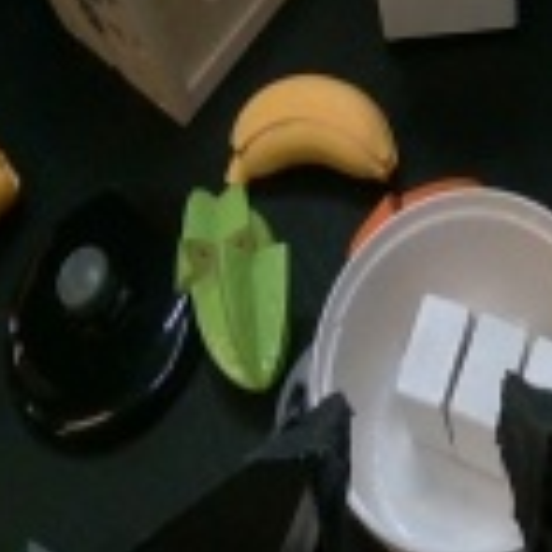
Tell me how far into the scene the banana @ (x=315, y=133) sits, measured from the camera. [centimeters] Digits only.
42.7
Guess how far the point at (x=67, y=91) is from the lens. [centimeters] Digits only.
55.0
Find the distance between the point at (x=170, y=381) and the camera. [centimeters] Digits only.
40.7
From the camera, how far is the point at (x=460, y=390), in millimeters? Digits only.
311
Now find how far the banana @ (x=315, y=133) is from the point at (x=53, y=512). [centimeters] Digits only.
21.0
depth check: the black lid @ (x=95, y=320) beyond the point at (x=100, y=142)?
No
